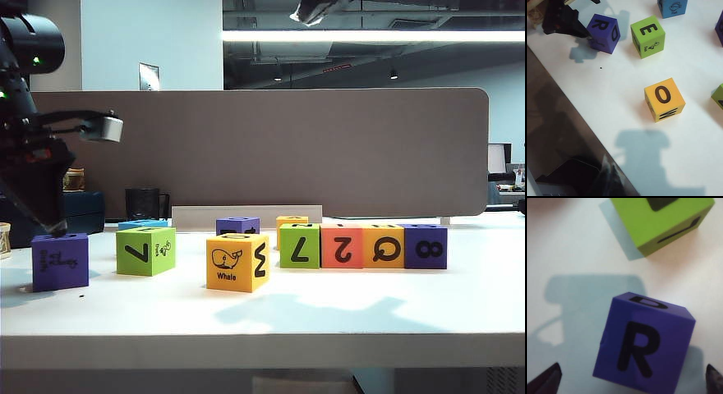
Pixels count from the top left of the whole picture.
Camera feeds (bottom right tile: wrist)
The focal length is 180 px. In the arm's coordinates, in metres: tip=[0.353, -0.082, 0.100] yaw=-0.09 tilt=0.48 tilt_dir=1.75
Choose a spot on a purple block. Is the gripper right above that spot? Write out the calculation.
Purple block: at (644, 342)
Where the gripper would land: (639, 356)
Error right in the image ≈ 0.003 m
Error up in the image ≈ 0.009 m
Image right, in the arm's axes = (cos(yaw), sin(yaw)) = (cos(-0.09), sin(-0.09)) = (0.996, -0.090)
Image up, in the arm's axes = (-sin(yaw), cos(yaw)) = (0.090, 0.996)
Move = error right × image right + error up × image up = 0.003 × (0.996, -0.090) + 0.009 × (0.090, 0.996) = (0.004, 0.009) m
New position = tip + move = (0.353, -0.082) + (0.004, 0.009) = (0.357, -0.073) m
Length of the move = √(0.004² + 0.009²) = 0.010 m
Lined up (within 0.02 m)? 0.010 < 0.02, so yes
